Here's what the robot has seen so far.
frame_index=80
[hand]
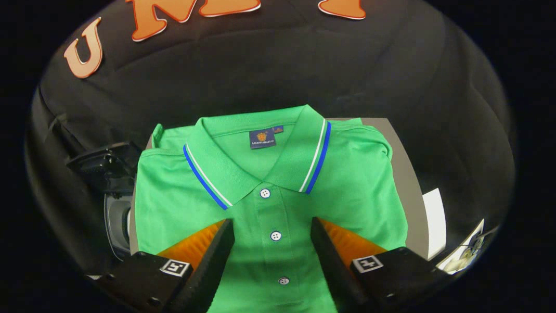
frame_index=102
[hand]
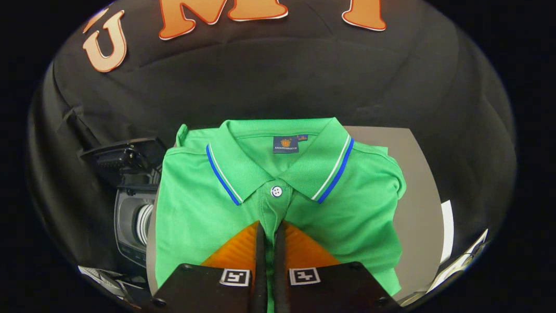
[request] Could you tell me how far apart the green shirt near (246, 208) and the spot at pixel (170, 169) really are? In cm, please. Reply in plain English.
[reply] Straight-line distance, the green shirt near (246, 208) to the spot at pixel (170, 169): 11.6 cm.
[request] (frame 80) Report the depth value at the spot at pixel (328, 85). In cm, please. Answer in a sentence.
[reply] The depth of the spot at pixel (328, 85) is 57.4 cm.
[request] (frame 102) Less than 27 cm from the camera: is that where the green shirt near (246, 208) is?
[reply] yep
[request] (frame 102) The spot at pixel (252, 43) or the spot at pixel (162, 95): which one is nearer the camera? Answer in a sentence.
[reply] Between the spot at pixel (252, 43) and the spot at pixel (162, 95), the one that comes first in depth is the spot at pixel (252, 43).
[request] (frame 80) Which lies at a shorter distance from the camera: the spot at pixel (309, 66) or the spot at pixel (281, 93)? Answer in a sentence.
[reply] For the spot at pixel (309, 66) versus the spot at pixel (281, 93), closer to the camera is the spot at pixel (309, 66).
